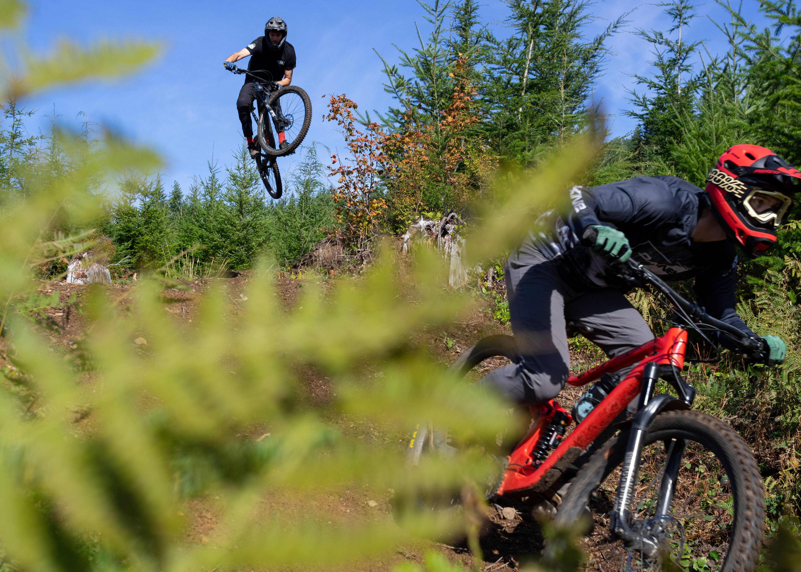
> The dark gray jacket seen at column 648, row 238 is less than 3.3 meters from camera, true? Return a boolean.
true
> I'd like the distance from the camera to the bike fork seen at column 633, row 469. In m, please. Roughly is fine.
about 1.91 meters
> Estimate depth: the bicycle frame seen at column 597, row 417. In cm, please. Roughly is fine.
about 215 centimeters
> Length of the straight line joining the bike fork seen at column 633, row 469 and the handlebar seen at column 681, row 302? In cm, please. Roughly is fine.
about 47 centimeters
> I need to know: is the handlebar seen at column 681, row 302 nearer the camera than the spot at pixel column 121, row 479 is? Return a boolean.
false
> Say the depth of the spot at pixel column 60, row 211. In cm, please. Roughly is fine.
about 83 centimeters
